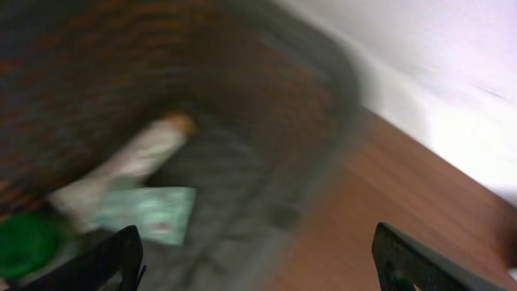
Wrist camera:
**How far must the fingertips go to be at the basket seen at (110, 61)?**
12.5 inches.

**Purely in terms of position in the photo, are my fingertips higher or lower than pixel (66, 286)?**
Higher.

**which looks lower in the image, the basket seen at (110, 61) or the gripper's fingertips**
The gripper's fingertips.

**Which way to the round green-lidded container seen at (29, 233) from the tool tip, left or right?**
Left.

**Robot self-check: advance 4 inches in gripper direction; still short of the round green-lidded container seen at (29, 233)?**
Yes.

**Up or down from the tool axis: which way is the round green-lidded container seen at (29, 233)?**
Down.

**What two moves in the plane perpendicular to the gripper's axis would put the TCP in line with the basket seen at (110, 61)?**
7.2 inches left, 1.0 inches up.

